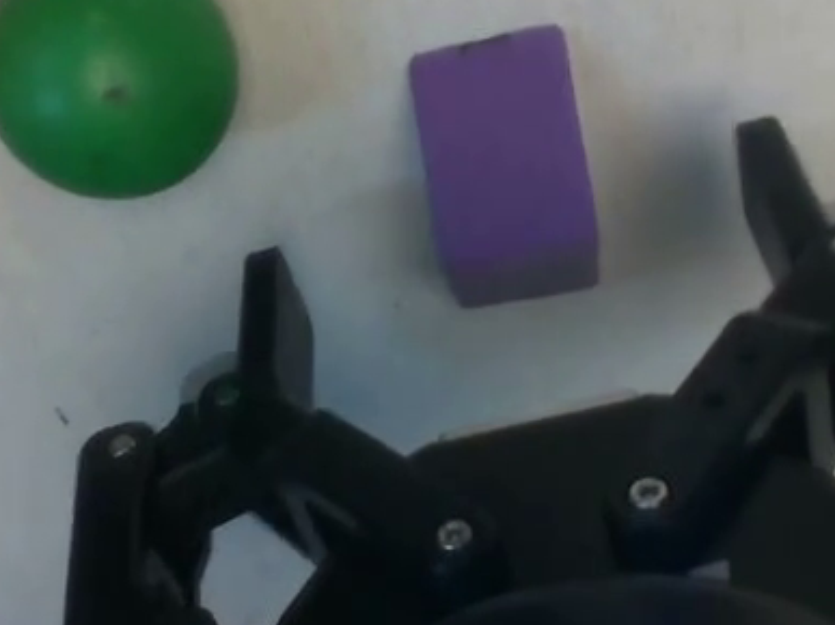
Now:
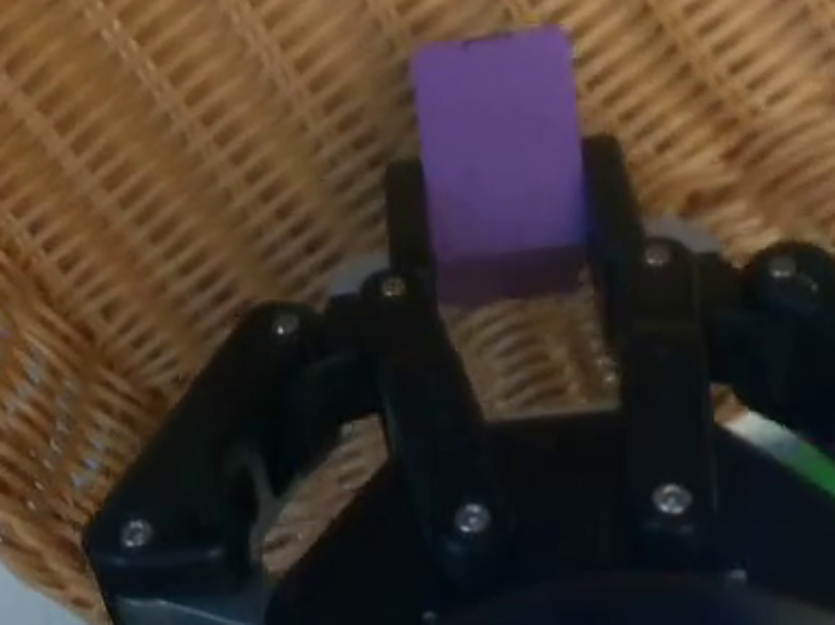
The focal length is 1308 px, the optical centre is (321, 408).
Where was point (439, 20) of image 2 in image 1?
out of view
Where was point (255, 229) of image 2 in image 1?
out of view
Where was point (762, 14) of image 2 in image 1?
out of view
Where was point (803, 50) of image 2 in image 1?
out of view
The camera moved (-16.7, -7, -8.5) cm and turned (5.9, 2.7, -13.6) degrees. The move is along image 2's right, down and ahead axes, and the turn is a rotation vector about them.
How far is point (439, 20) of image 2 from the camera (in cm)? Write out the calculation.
Same point in image 1: out of view, so can't triangulate
Depth ≈ 28.8 cm
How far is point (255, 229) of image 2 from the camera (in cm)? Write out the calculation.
Same point in image 1: out of view, so can't triangulate
Depth ≈ 31.9 cm
